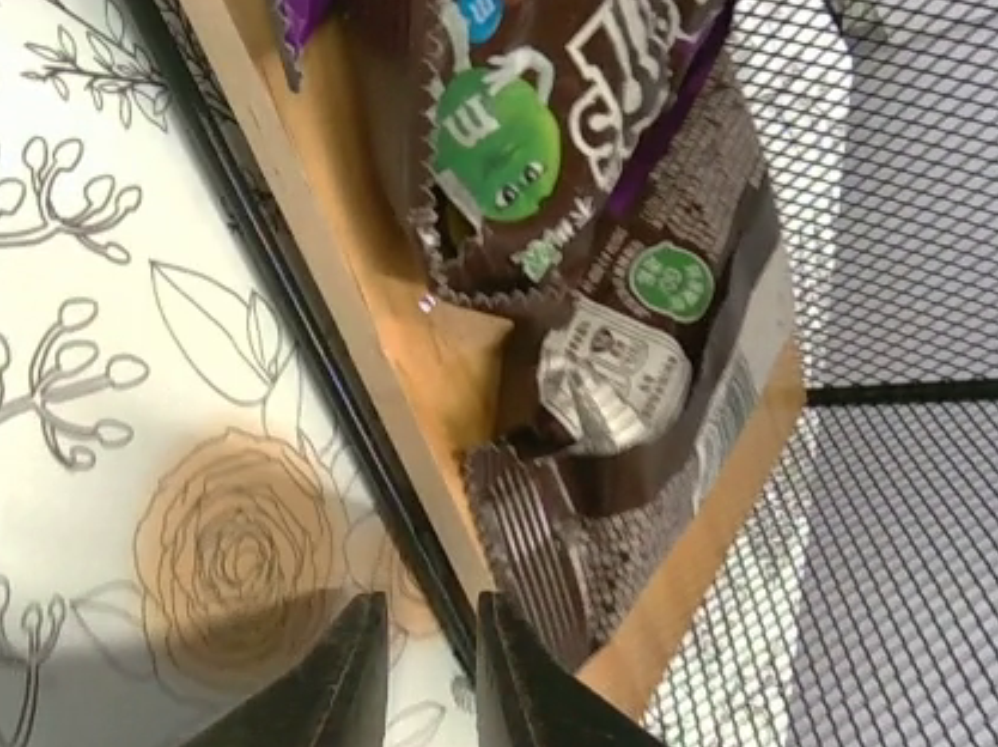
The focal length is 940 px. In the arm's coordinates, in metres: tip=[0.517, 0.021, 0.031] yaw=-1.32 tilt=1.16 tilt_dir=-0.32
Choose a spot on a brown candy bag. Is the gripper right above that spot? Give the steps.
Brown candy bag: pixel (525, 41)
Going straight down, the gripper lands at: (359, 608)
Gap right in the picture ≈ -0.007 m, after correcting for the viewing angle (in raw pixels, the point is right of the landing spot)
Gap up in the picture ≈ 0.082 m
Picture right, in the arm's axes = (cos(yaw), sin(yaw)) = (cos(-1.32), sin(-1.32)) = (0.248, -0.969)
Picture up, in the arm's axes = (-sin(yaw), cos(yaw)) = (0.969, 0.248)
Move = gap right · picture right + gap up · picture up = -0.007 · (0.248, -0.969) + 0.082 · (0.969, 0.248) = (0.078, 0.027) m
Goal = tip + move = (0.517, 0.021) + (0.078, 0.027) = (0.595, 0.048) m
Length of the move = √(0.078² + 0.027²) = 0.083 m
Lined up (within 0.02 m)? 0.083 ≥ 0.02, so no
